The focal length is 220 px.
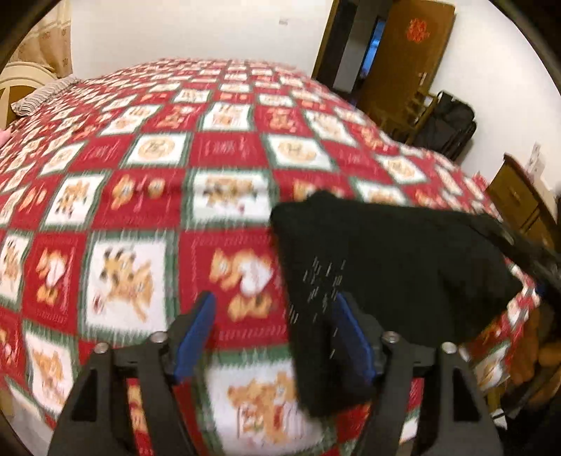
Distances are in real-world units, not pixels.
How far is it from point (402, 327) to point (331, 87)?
4.346 metres

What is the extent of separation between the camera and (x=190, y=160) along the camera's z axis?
0.756 ft

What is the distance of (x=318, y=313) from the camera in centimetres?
13.4

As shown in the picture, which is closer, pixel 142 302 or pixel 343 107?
pixel 142 302

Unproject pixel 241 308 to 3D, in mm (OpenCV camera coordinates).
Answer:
(-23, 48, 146)

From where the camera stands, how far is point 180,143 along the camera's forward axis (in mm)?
253

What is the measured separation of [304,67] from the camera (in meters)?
1.747

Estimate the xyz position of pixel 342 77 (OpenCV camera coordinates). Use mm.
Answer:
(1285, -3066, 3071)

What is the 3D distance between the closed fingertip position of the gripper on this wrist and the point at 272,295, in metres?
0.026

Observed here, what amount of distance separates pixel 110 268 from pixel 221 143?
0.209 meters

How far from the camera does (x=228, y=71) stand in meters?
0.624

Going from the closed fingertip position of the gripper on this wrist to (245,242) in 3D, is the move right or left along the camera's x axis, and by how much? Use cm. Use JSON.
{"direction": "left", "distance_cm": 2.3}

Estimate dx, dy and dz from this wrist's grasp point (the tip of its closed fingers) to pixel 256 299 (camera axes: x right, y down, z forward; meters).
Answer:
(-0.012, 0.008, 0.021)

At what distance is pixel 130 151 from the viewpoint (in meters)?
0.227

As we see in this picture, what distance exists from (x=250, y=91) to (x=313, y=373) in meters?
0.581

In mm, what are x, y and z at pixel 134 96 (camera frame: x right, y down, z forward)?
(-351, -358, 362)

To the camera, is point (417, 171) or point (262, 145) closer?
point (262, 145)

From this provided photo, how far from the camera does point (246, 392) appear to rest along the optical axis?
0.379 feet

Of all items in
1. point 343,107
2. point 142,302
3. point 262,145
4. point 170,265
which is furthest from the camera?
point 343,107

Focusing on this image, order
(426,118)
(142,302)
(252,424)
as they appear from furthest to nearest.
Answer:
(426,118), (142,302), (252,424)

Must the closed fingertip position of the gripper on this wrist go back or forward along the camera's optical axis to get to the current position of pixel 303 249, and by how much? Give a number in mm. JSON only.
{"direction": "forward", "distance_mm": 26}

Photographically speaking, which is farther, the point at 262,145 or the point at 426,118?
the point at 426,118

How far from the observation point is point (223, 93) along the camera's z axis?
409 millimetres

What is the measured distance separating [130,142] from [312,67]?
2374mm

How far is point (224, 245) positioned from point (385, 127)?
1914mm

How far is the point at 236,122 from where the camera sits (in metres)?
0.314

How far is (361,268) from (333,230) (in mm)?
38
